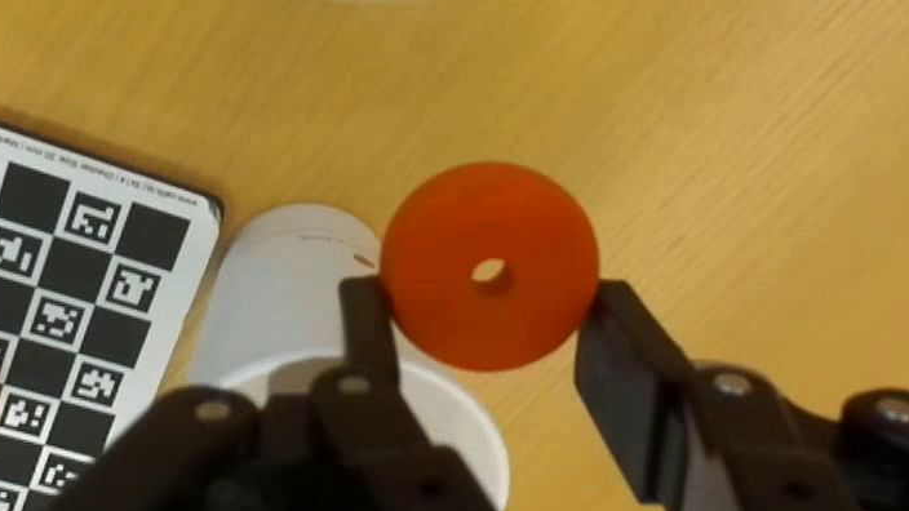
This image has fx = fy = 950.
If the camera's far clipping plane were pulled steadily inward, which of the white cup or the orange disc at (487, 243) would get clipped first?
The white cup
If you tore the picture into two strips with a vertical tear separating the orange disc from the white cup, which strip would the white cup be on, the right or left strip?
Left
Suppose the frame were flipped horizontally; would the white cup then be leftward of the orange disc?
No
